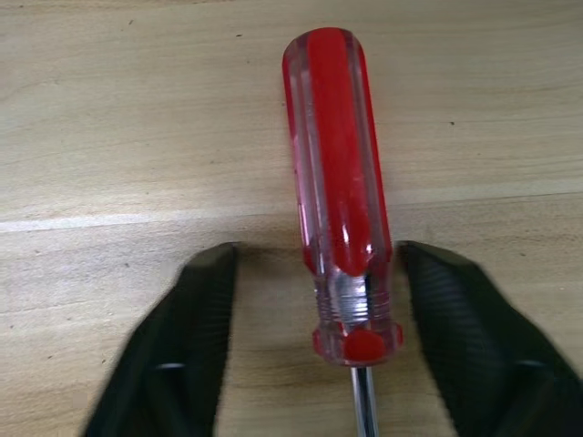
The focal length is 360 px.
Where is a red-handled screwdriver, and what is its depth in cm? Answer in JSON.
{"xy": [339, 184], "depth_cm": 8.9}
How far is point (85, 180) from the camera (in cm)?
10.9
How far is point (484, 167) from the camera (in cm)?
10.9
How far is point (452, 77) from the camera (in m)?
0.112
